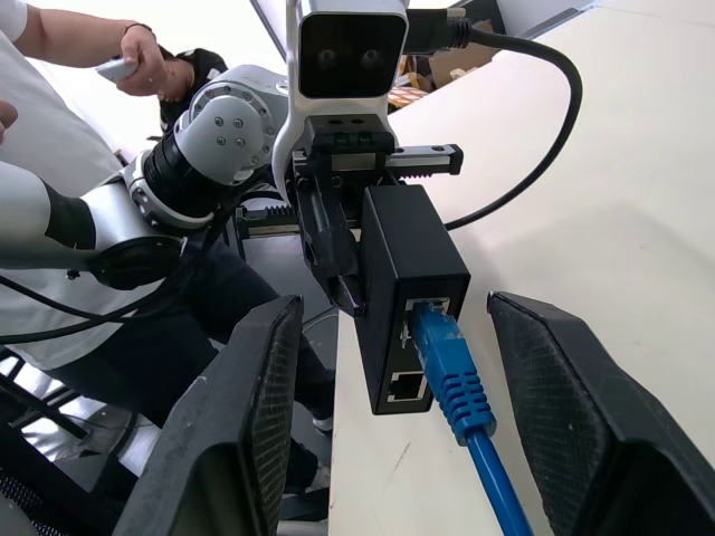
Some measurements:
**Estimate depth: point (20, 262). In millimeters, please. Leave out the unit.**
265

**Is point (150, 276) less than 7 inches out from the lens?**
Nope

